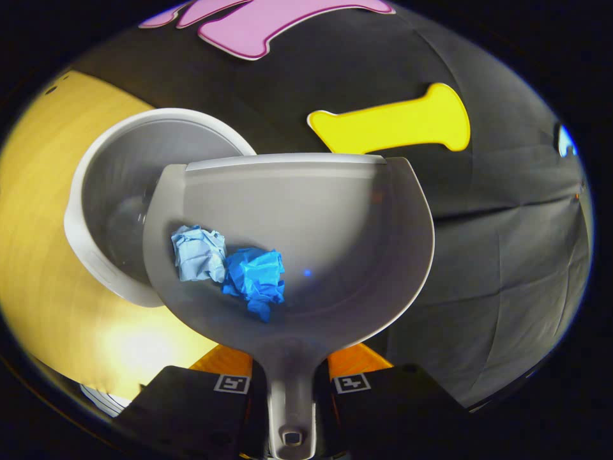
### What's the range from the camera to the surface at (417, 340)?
564 mm.

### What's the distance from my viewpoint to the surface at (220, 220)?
148 mm.

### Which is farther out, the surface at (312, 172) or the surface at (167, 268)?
The surface at (312, 172).

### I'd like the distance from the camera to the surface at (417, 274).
112 mm.

